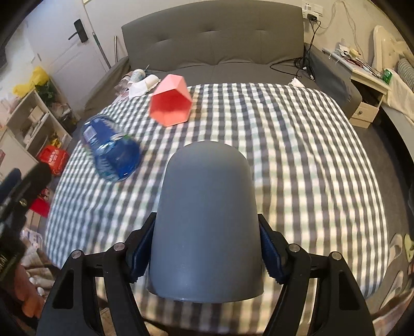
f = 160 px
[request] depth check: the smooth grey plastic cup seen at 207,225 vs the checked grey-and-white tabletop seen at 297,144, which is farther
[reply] the checked grey-and-white tabletop
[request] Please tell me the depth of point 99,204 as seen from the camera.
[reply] 7.4 in
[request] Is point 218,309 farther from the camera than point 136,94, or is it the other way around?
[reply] point 136,94
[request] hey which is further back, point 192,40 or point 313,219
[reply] point 192,40
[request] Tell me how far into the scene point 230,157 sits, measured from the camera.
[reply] 3.9 in
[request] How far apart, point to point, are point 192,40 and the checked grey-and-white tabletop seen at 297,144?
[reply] 36.8 in
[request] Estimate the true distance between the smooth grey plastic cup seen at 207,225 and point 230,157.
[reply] 1.8 in
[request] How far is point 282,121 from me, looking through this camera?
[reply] 8.3 in
